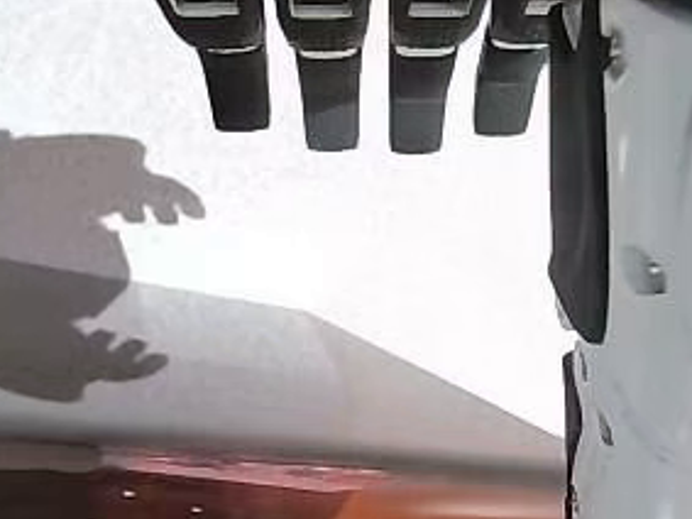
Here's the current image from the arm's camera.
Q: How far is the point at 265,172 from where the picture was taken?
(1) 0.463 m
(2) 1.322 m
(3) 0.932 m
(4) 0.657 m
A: (4) 0.657 m
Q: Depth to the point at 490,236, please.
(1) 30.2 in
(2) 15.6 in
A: (1) 30.2 in
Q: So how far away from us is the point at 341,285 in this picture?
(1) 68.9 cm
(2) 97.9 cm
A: (1) 68.9 cm
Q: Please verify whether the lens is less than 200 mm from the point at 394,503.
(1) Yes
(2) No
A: (2) No
